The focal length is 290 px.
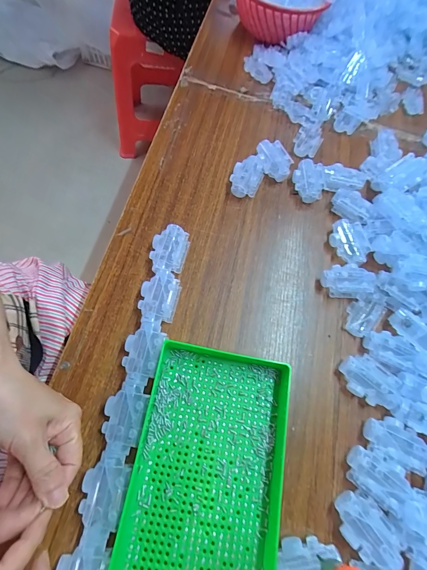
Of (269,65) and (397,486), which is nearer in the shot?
(397,486)

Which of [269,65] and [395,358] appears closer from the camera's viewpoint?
[395,358]

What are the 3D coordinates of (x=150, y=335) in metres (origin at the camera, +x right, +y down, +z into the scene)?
(-0.073, 0.058, 0.331)

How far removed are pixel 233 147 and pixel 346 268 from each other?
0.882 ft

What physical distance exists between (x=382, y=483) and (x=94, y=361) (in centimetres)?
33.9

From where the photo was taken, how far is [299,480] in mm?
315

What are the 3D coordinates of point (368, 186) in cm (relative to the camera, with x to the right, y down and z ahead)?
(25.8, -16.4, 47.8)

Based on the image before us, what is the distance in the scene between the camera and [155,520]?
279 mm

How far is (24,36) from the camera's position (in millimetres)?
1237

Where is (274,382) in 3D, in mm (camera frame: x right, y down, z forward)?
(72, 115, 339)

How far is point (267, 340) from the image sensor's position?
0.367 metres

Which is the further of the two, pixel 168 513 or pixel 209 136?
pixel 209 136

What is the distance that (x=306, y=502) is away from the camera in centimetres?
30.9

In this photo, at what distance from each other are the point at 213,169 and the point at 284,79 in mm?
251

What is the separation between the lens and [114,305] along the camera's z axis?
0.364 m

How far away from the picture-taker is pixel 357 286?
385 mm

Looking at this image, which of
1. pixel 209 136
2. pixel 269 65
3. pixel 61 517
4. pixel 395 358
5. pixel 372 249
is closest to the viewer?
pixel 61 517

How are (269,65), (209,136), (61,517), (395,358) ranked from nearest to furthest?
(61,517) → (395,358) → (209,136) → (269,65)

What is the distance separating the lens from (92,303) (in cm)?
36.4

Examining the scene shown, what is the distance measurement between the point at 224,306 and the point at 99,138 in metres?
1.353

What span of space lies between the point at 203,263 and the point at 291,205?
17.6 cm

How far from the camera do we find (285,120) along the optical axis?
0.523 meters

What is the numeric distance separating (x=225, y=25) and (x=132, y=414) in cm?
75.9
